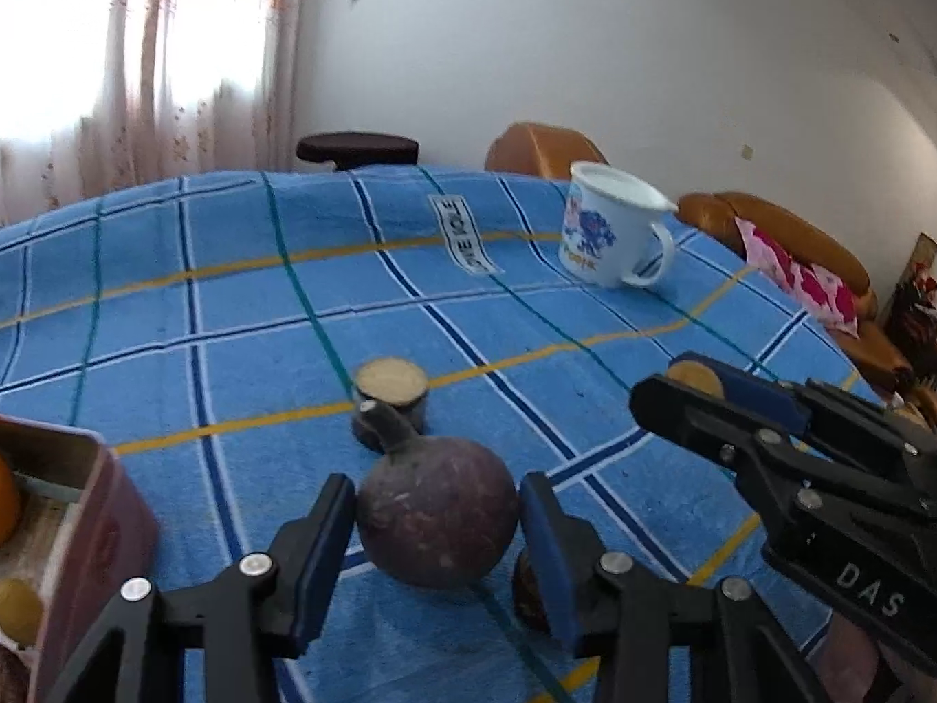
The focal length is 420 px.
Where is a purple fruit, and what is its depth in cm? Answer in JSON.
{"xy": [438, 507], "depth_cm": 10.3}
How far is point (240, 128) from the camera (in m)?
1.558
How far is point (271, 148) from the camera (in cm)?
187.7
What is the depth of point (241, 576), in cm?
7.0
